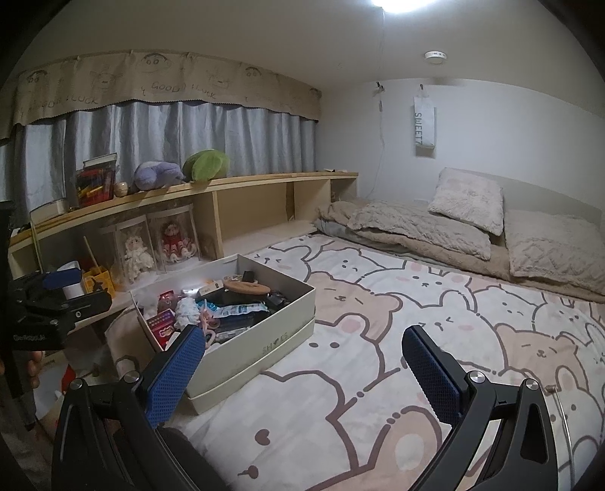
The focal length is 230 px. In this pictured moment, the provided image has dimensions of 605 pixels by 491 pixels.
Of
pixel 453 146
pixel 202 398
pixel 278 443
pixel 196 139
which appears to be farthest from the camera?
pixel 453 146

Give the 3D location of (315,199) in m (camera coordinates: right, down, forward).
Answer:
(0.061, -0.335, 1.267)

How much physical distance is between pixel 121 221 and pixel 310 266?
65.4cm

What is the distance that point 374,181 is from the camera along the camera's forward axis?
1.383 meters

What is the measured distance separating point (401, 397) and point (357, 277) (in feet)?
1.549

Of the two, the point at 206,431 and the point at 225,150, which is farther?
the point at 225,150

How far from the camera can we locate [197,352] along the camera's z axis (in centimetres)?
9.6

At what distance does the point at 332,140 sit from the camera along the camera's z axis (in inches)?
56.87

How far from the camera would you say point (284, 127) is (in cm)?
122.7

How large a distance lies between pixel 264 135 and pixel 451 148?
104.9 cm

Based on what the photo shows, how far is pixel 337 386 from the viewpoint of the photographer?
359 millimetres

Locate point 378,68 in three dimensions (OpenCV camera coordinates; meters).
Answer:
(0.413, -1.076, 0.930)

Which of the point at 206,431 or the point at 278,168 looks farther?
the point at 278,168

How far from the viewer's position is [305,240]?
1.039 metres

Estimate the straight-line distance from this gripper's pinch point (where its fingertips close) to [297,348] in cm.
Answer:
35.9

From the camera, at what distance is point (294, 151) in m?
1.347

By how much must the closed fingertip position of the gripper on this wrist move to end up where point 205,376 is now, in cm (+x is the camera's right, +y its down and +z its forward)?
(-14.2, 12.8, 15.1)

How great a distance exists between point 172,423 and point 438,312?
0.649m

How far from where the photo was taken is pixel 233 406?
0.306 m

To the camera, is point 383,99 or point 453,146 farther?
point 383,99

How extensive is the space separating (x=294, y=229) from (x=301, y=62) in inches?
37.14

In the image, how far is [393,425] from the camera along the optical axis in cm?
27.0

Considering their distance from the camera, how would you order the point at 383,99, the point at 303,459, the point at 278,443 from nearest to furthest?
the point at 303,459
the point at 278,443
the point at 383,99

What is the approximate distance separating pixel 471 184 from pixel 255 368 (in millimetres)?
1167

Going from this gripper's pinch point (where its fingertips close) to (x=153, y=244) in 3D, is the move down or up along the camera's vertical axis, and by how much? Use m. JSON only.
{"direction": "up", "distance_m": 0.088}

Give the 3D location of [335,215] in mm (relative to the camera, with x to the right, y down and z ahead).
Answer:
(153, -222, 1134)

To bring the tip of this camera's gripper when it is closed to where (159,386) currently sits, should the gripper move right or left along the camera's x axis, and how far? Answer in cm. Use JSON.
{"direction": "left", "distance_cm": 5.3}
